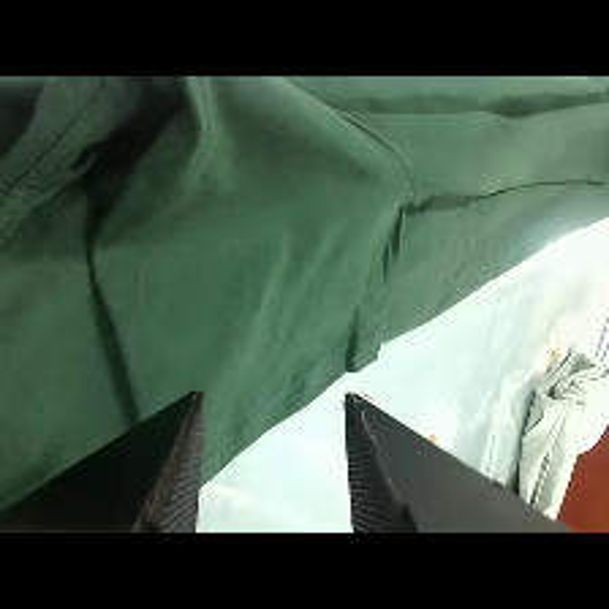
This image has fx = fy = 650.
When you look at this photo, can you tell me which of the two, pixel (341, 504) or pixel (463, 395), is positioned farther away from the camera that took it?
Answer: pixel (463, 395)
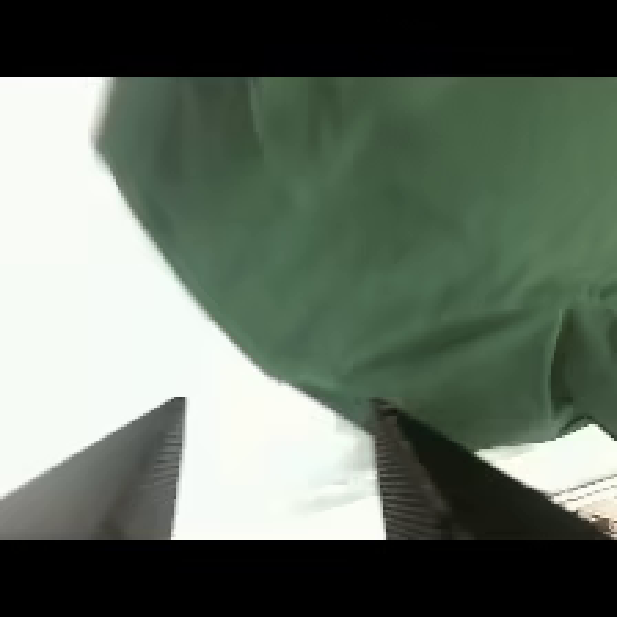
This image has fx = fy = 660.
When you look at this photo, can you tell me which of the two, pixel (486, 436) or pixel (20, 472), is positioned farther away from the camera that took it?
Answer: pixel (486, 436)
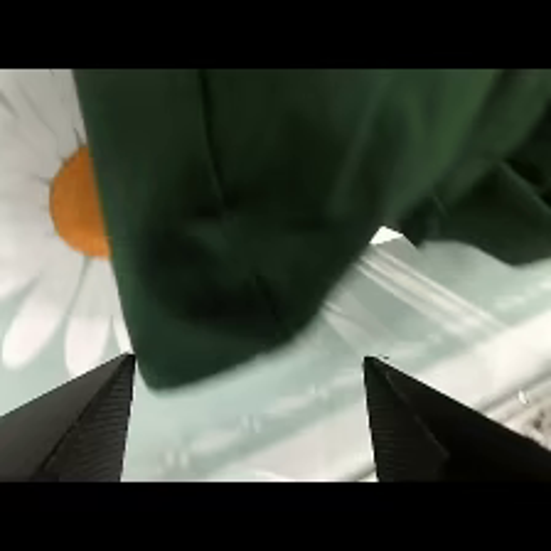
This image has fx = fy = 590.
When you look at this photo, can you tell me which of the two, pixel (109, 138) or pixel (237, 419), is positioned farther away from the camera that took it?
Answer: pixel (237, 419)
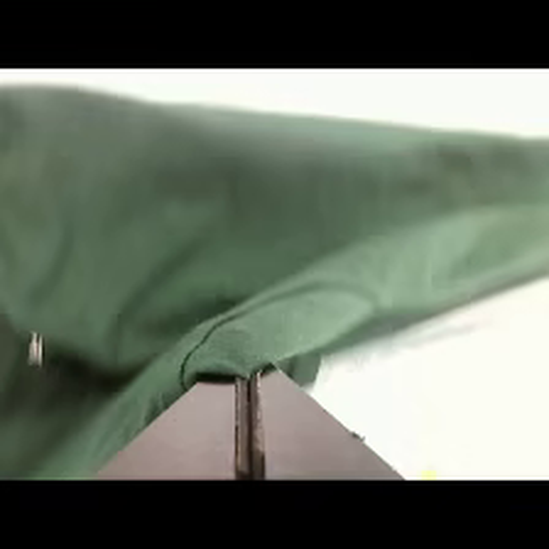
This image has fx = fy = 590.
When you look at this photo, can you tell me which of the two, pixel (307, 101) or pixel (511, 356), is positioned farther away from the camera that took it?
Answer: pixel (511, 356)
